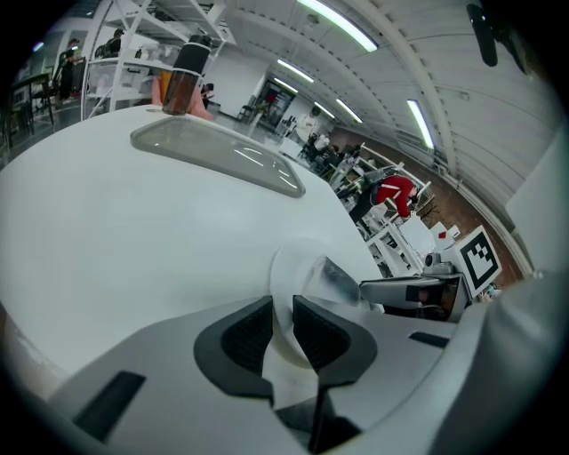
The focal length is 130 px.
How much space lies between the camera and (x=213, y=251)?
115 mm

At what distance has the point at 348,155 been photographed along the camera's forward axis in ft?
11.348

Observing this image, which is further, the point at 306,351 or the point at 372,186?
the point at 372,186

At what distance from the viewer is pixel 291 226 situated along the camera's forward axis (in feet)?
0.672

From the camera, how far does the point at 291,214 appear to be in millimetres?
226

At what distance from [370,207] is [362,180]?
0.332m

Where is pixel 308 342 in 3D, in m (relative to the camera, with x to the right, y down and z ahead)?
(0.019, 0.084, 0.079)

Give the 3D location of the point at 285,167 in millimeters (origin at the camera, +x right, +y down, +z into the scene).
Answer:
(7, -182, 380)

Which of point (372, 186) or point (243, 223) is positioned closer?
point (243, 223)

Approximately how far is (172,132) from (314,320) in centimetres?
38.1

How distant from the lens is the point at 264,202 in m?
0.210

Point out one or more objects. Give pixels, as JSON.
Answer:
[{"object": "clear plate", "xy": [285, 266]}]

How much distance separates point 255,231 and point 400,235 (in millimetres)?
1630

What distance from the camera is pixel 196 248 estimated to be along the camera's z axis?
0.108 metres

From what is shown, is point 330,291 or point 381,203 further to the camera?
point 381,203

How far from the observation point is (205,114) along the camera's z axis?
1.120m

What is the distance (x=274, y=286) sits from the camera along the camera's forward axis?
12.5cm

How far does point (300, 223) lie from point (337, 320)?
17.2 cm
